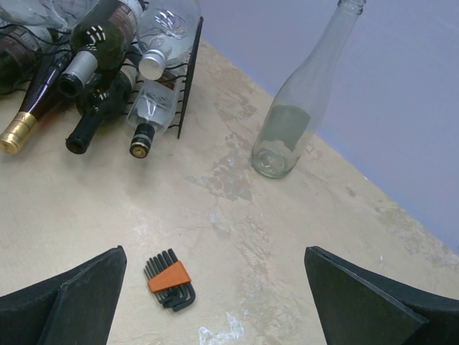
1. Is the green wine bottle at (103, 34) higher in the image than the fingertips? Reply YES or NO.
YES
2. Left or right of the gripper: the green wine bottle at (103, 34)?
left
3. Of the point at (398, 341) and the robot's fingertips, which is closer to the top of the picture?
the robot's fingertips
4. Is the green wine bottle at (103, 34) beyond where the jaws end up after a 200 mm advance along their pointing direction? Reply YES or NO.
YES
